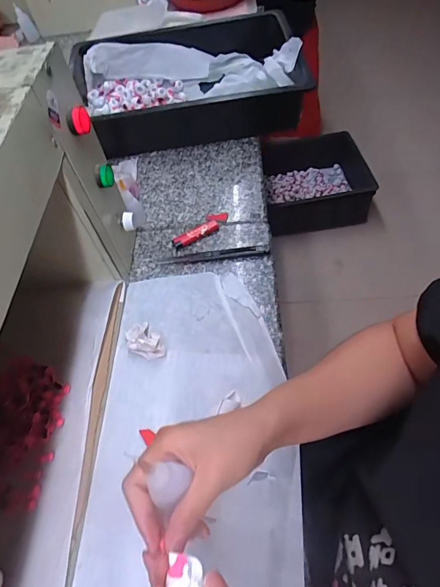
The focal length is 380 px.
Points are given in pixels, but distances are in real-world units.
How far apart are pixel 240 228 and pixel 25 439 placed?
1.316ft

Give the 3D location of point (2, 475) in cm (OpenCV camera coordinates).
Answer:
(-22.9, 19.1, 39.5)

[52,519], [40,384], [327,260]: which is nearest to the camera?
[52,519]

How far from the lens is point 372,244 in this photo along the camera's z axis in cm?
169.1

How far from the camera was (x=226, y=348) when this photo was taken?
47.7 centimetres

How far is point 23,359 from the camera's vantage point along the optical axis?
465 millimetres

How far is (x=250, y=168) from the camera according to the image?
0.68 metres

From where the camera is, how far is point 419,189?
1722 millimetres

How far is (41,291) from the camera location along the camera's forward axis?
509 mm

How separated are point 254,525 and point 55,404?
252 millimetres

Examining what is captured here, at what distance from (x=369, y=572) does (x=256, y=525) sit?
100 millimetres

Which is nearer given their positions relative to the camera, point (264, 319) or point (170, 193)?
point (264, 319)

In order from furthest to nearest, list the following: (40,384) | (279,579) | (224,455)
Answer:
(40,384) → (279,579) → (224,455)

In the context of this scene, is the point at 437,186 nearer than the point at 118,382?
No

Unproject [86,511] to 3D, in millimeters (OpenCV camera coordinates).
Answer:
(-136, 222, 386)

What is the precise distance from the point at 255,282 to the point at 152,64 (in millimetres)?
620

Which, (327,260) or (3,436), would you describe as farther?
(327,260)

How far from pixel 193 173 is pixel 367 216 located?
121.7 cm

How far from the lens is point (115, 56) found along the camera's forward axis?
0.82 m

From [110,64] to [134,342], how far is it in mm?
684

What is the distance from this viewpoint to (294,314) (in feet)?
4.65

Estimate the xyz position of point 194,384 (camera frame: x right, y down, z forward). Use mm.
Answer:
(-31, 109, 455)

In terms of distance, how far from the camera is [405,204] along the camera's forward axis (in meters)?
1.71
